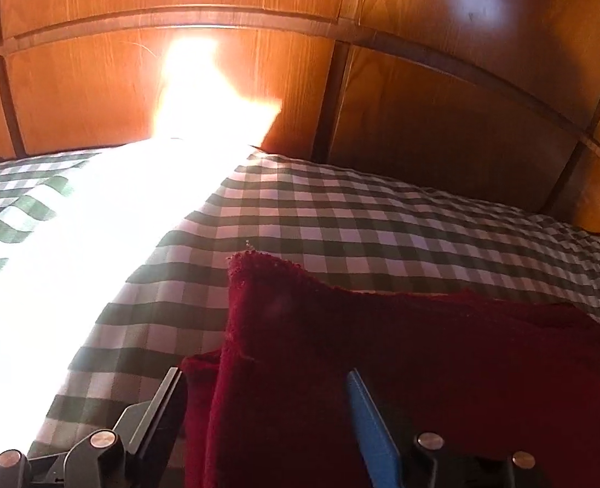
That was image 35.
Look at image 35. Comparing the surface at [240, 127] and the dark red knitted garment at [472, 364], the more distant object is the surface at [240, 127].
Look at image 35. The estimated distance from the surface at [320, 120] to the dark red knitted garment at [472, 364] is 11.4 inches.
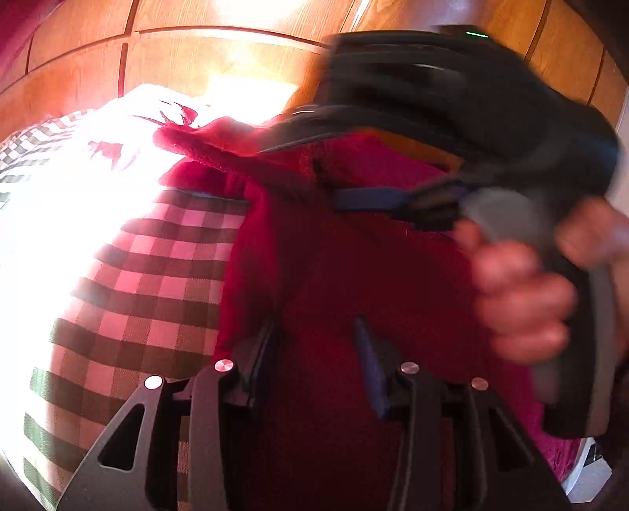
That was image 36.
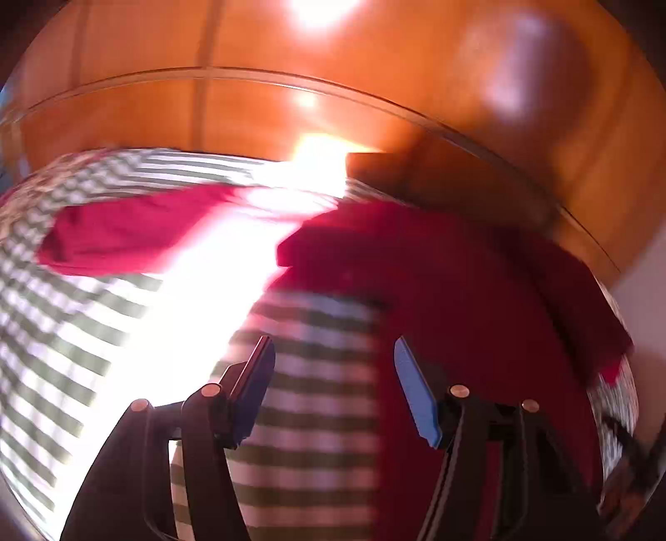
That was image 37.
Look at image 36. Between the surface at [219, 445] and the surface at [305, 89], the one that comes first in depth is the surface at [219, 445].
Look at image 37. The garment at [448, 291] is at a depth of 10.7 inches.
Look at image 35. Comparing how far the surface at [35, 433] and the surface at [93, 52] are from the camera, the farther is the surface at [93, 52].
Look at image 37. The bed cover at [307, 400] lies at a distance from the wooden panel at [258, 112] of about 17.4 inches.
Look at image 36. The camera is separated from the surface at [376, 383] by 2.9 inches.
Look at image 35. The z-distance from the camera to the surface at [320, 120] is 14.1 inches.
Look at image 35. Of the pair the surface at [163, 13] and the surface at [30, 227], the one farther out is the surface at [163, 13].
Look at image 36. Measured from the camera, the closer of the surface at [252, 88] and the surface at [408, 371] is the surface at [408, 371].
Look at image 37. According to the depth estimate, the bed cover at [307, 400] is 6.8 inches from the camera.
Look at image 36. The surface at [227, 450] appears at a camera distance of 1.7 inches.
